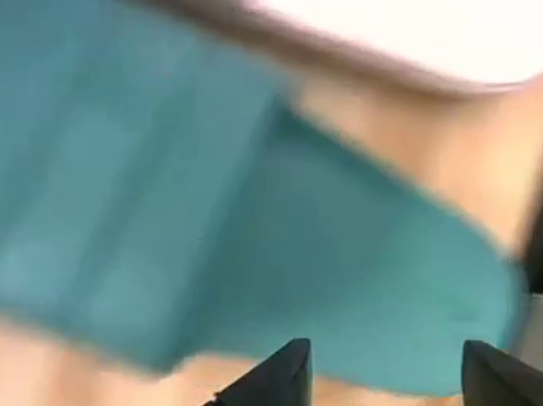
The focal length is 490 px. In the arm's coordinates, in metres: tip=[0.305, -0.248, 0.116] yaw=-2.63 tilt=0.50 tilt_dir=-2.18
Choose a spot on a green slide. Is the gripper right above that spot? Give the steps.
Green slide: pixel (309, 286)
Spot straight below the gripper: (268, 296)
Gap right in the image ≈ 0.016 m
Gap up in the image ≈ 0.002 m
Image right, in the arm's axes = (cos(yaw), sin(yaw)) = (cos(-2.63), sin(-2.63)) = (-0.872, -0.490)
Image up, in the arm's axes = (-sin(yaw), cos(yaw)) = (0.490, -0.872)
Move = gap right * image right + gap up * image up = 0.016 * (-0.872, -0.490) + 0.002 * (0.490, -0.872) = (-0.013, -0.010) m
Goal = tip + move = (0.305, -0.248) + (-0.013, -0.010) = (0.292, -0.258) m
Distance to move = sqrt((-0.013)^2 + (-0.010)^2) = 0.016 m
Lined up (within 0.02 m)? 0.016 < 0.02, so yes
